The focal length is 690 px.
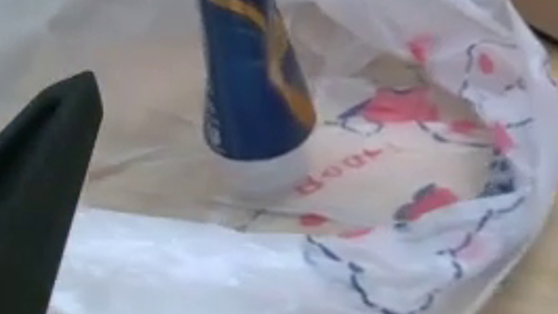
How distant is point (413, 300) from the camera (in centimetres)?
25.0

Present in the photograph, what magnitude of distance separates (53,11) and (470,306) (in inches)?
9.69

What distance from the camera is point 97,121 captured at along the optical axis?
126 millimetres

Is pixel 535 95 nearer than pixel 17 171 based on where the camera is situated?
No

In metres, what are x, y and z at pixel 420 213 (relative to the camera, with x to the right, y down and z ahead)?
(0.068, 0.027, 0.328)

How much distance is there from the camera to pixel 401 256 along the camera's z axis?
0.261 meters

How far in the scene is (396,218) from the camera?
32.8 cm

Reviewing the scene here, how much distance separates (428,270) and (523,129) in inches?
3.84

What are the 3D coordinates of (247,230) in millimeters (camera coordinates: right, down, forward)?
(-14, 35, 333)

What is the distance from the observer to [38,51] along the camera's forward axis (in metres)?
0.356

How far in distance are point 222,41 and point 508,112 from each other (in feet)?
0.470

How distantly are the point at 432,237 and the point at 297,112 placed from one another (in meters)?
0.099

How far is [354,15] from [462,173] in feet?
0.406

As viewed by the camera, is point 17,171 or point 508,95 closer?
point 17,171

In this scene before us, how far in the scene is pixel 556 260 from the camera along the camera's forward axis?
29.1 centimetres

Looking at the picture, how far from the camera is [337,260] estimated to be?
268 mm

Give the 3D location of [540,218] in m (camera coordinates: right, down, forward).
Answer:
(0.104, 0.024, 0.269)

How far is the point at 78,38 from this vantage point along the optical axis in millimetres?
373

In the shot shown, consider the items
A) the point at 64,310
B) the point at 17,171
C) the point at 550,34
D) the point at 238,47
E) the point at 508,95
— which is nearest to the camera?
the point at 17,171

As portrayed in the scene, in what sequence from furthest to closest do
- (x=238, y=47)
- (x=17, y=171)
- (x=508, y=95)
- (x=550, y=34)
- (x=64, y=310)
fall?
(x=550, y=34)
(x=508, y=95)
(x=238, y=47)
(x=64, y=310)
(x=17, y=171)

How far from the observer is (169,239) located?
27.8 cm

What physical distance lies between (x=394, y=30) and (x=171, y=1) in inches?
5.15

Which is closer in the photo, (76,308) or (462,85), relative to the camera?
(76,308)
